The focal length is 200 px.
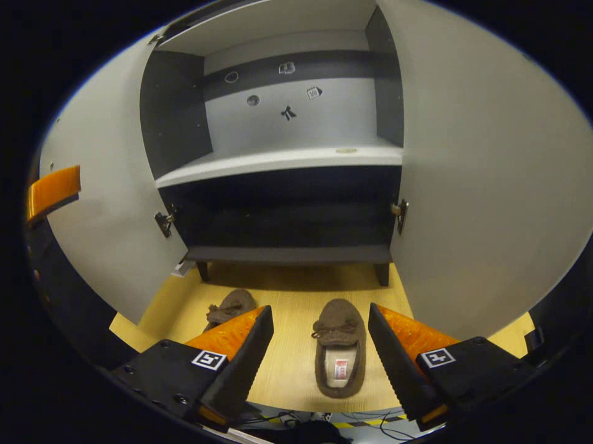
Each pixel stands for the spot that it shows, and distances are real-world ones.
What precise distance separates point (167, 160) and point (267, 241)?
12.59 inches

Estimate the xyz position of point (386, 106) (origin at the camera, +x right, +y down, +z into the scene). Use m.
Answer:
(0.179, -0.278, 0.316)

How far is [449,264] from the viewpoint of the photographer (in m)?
0.148

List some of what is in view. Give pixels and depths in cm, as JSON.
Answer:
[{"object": "open grey shoe cabinet", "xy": [285, 160], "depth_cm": 25.3}]

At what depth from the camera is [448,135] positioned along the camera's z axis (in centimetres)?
12.6

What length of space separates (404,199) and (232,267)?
45.6 cm

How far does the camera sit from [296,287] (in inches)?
17.06

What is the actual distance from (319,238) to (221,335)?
32.4cm

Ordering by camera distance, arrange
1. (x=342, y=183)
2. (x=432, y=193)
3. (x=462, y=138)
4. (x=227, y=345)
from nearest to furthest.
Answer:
(x=227, y=345)
(x=462, y=138)
(x=432, y=193)
(x=342, y=183)

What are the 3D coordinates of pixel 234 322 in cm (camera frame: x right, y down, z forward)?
(-4.4, 7.5, 11.2)

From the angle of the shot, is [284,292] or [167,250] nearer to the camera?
[167,250]

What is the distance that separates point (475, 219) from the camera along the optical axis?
0.109 meters

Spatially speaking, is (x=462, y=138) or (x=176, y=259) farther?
(x=176, y=259)

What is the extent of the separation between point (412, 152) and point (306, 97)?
36.5 centimetres

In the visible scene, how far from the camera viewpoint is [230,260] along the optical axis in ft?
1.230

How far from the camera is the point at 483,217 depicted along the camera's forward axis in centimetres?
9.8

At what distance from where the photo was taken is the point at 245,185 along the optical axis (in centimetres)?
51.9

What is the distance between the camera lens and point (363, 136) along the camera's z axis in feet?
1.501
